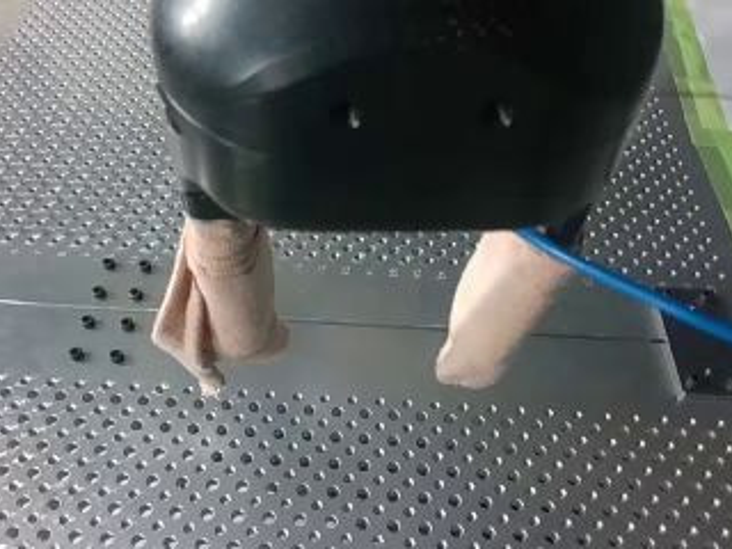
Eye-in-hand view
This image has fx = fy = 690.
- Is pixel (682,248) more than 36 cm from where the picture was taken?
- yes
- Has pixel (19,280) got more than 30 cm of space between it and the camera?
- yes
- Checking: how far is pixel (46,37) from pixel (60,470)?
- roughly 54.4 cm
- Of pixel (46,37) and pixel (552,390), is the latter farther from the camera?
- no
